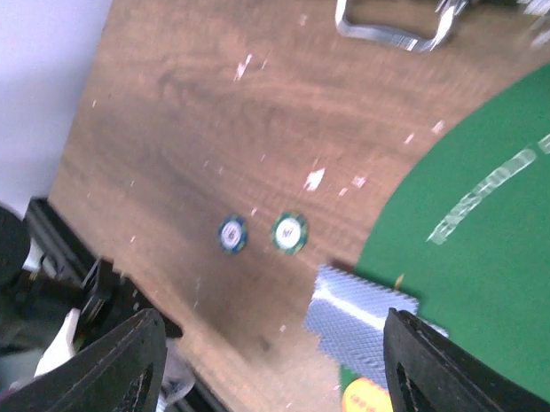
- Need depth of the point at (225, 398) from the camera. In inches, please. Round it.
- 14 in
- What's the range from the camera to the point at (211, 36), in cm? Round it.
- 43 cm
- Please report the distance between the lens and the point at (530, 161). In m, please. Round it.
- 0.23 m
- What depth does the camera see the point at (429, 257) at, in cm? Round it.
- 26 cm
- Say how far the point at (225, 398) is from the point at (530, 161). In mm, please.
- 350 mm
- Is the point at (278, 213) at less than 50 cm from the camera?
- yes
